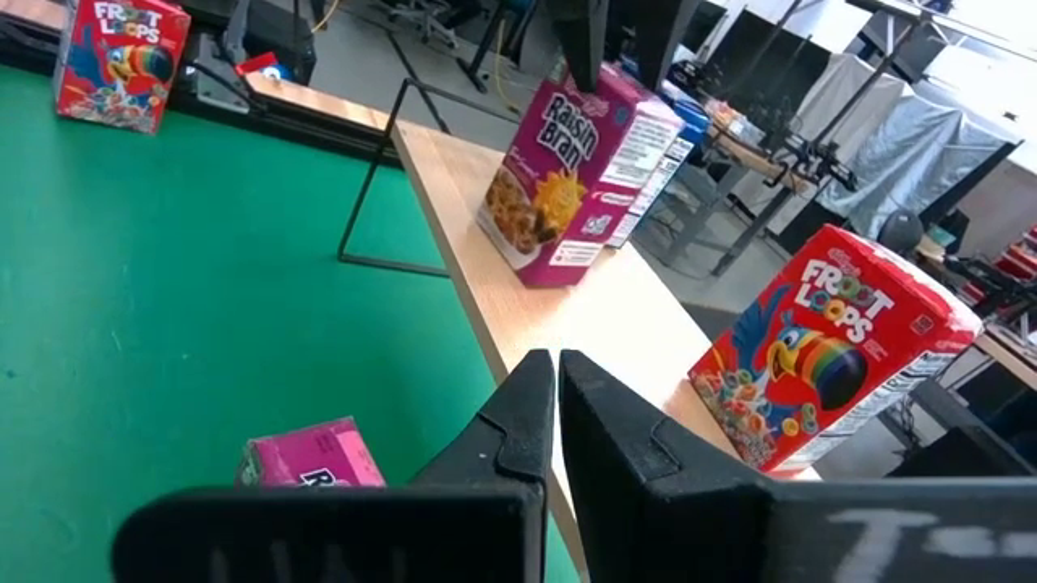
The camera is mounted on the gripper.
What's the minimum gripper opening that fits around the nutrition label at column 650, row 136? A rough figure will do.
4 cm
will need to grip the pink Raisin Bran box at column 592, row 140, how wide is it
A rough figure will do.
8 cm
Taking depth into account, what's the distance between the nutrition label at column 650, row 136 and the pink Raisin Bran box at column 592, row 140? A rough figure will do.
3 cm
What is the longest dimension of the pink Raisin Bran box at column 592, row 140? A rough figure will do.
12 cm
